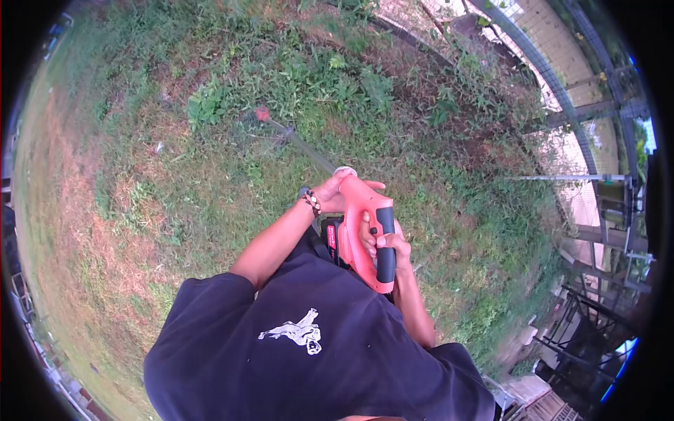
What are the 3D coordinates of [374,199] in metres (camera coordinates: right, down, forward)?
(0.075, -0.007, 0.369)

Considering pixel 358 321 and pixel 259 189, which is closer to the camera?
pixel 358 321

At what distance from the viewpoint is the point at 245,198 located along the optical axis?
1.262m

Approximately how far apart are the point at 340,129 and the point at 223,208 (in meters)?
0.883

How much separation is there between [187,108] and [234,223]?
0.840 meters

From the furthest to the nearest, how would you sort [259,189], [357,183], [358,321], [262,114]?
1. [259,189]
2. [262,114]
3. [357,183]
4. [358,321]

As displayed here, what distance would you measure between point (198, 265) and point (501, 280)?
244.2 cm

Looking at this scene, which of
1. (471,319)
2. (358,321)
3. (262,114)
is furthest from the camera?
(471,319)

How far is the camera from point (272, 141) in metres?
1.214

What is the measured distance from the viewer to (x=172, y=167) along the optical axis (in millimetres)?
1132

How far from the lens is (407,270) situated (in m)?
0.374

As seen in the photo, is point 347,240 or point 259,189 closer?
point 347,240

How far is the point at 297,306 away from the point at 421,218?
126.6 cm

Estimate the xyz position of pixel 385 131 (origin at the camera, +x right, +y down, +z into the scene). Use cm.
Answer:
(35.3, -46.6, 130.5)

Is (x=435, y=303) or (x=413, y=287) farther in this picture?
(x=435, y=303)

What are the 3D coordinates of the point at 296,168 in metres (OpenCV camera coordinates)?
(-0.205, -0.210, 1.266)

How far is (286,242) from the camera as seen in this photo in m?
0.415

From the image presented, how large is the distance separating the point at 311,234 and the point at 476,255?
151.4 centimetres

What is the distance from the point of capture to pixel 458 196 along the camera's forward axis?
1333mm

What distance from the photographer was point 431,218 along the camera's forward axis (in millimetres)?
1333

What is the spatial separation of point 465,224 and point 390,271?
138.6 cm

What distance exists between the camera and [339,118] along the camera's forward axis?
4.178 ft

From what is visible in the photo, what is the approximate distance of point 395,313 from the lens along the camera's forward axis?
350mm
